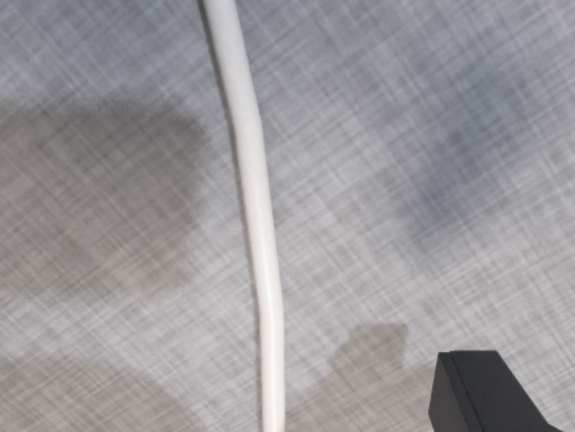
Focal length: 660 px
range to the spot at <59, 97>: 12.6 cm
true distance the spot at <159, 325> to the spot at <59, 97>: 5.4 cm
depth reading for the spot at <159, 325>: 14.7 cm
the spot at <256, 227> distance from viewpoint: 13.1 cm
